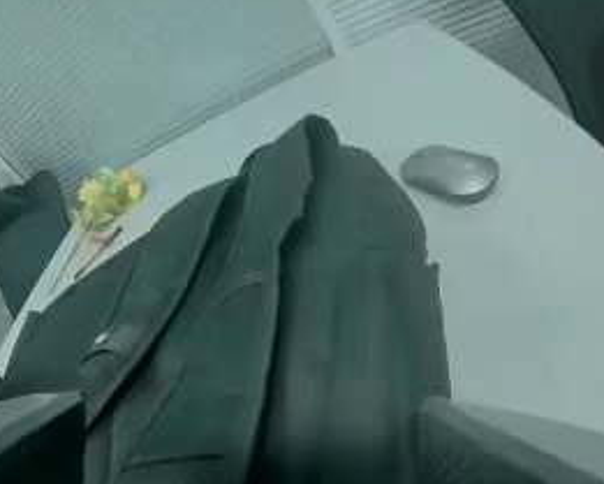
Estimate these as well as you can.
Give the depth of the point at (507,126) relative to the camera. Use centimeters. I'd estimate 38.2 centimeters.
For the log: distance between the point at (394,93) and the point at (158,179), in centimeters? Roughly 51.8 centimeters in a straight line.
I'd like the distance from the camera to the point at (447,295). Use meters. Its depth is about 0.284 meters.
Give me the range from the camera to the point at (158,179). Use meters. 0.730 meters or so.
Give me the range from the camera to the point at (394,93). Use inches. Its depth is about 21.4 inches.
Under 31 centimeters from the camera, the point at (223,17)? No.
